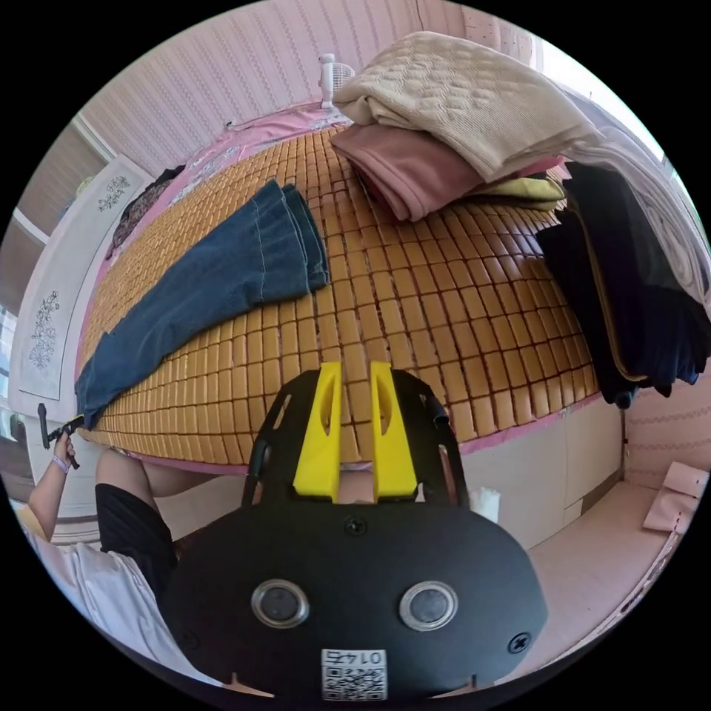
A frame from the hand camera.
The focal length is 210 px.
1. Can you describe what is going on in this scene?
A black gripper with yellow fingers faces a bed in a room with pink patterned walls. Denim and stacks of other folded fabrics sit on the bed, and part of a person in dark shorts is visible at the lower left.
2. does the jeans near x=214, y=281 sit further than 190 millimeters away from the lens
(yes/no)
yes
3. how far the surface at x=405, y=295 from the surface at x=526, y=239
In millimeters, please.
198 millimeters
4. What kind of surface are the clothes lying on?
They are lying on a mat of small tan rectangular tiles spread over a bed.
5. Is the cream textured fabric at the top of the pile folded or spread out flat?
It is folded.
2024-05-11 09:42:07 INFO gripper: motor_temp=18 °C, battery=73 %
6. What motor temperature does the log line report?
The log line reports a motor temperature of 18 °C.
